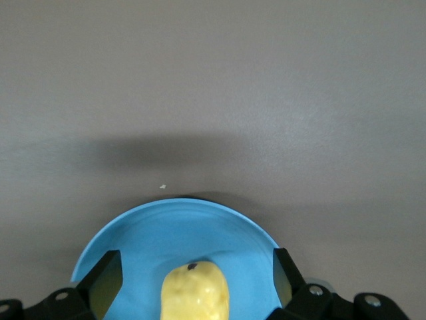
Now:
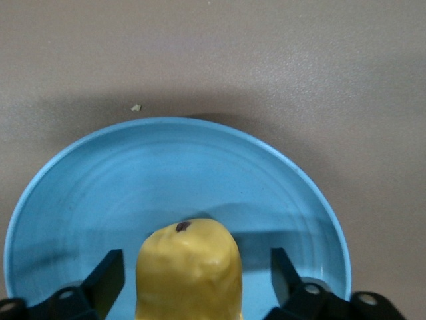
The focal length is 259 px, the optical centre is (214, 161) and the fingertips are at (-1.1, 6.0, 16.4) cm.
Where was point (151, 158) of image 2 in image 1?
[171, 220]
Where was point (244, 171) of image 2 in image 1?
[231, 229]
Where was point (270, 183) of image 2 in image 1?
[248, 238]
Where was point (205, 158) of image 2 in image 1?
[206, 221]
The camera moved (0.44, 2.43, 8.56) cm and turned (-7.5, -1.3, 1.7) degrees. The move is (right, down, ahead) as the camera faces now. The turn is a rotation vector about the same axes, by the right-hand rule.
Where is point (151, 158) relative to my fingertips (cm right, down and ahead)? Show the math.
Match in image 1: (171, 220)
Lens distortion: small
Without the rotation = (171, 220) rotated by (7.5, 1.3, -1.7) degrees = (179, 186)
Shift in x = 179 - 151 = 28 px
Pixels from centre = 179 - 214 = -35 px
Depth = (focal length * move right - pixels from centre * move ahead) / shift = (259 * 0.44 - (-35) * 8.56) / 28 = (113.96 - (-299.6)) / 28 = 413.56 / 28 = 14.8 cm
Right of the camera = (x - centre x) * depth / focal length = (151 - 214) * 14.8 / 259 = -3.6 cm
Down from the camera = (y - centre y) * depth / focal length = (158 - 161) * 14.8 / 259 = -0.2 cm
From the fingertips = (right, down, depth) - fingertips = (-3.6, -0.2, 14.8) - (-1.1, 6.0, 16.4) = (-2.5, -6.2, -1.6) cm
Between the fingers? no
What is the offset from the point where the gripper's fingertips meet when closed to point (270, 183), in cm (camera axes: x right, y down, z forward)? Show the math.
Match in image 1: (248, 238)
Lens distortion: small, but the shift is too small to rely on once the turn is undone
Estimated depth ~ 14.7 cm
Right of the camera = (x - centre x) * depth / focal length = (270 - 214) * 14.7 / 259 = 3.2 cm
Down from the camera = (y - centre y) * depth / focal length = (183 - 161) * 14.7 / 259 = 1.2 cm
From the fingertips = (right, down, depth) - fingertips = (3.2, 1.2, 14.7) - (-1.1, 6.0, 16.4) = (4.3, -4.8, -1.7) cm
Between the fingers? no
